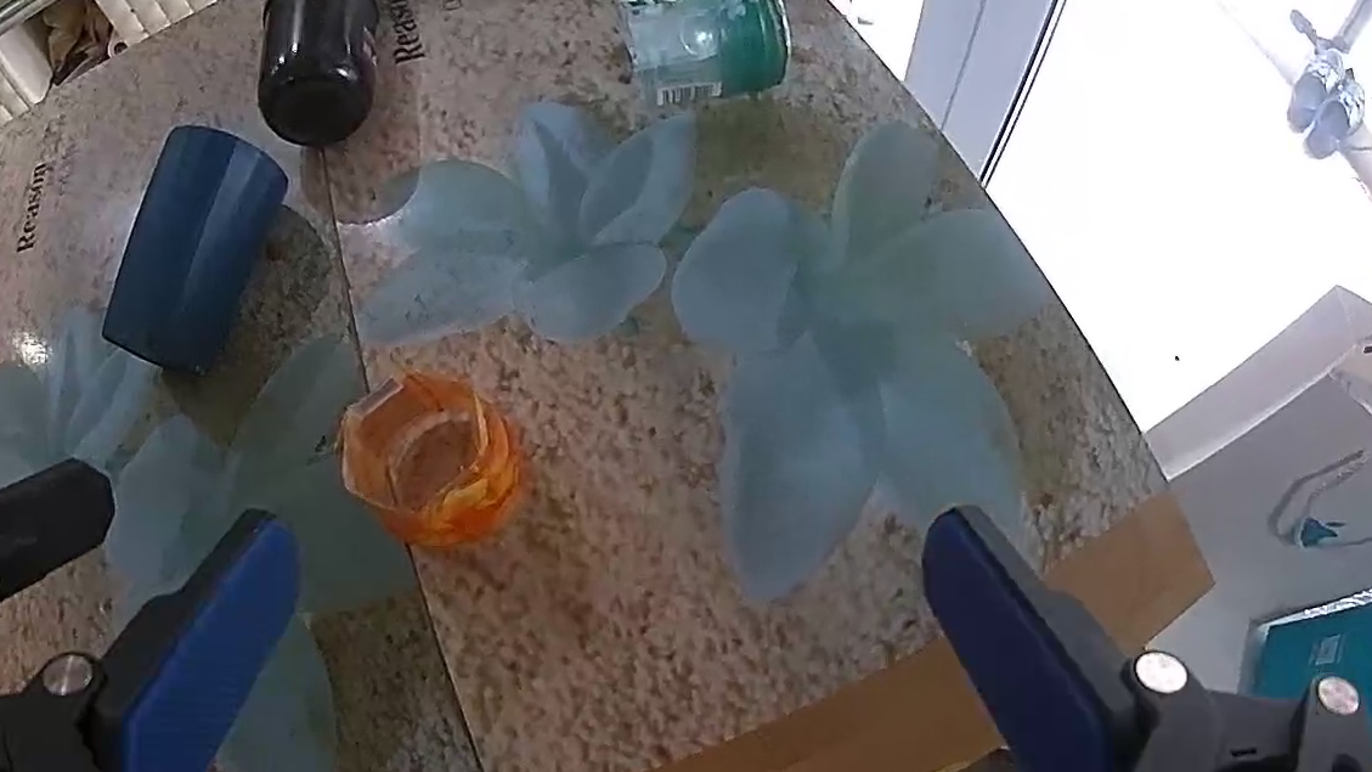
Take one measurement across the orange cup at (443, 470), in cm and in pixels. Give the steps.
Actual size: about 7.2 cm
Edges: (371, 395), (497, 526)
Size in the image = sqrt((497 - 371)^2 + (526 - 395)^2) = 182 px
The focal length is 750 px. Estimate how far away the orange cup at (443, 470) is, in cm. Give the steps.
Depth = focal length * actual size / size in the image = 750 * 7.2 / 182 = 29.7 cm
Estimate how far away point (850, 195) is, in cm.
36.4
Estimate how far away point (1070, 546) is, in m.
0.27
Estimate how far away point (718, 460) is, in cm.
30.6
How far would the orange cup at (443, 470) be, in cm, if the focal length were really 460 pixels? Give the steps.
Depth = focal length * actual size / size in the image = 460 * 7.2 / 182 = 18.2 cm
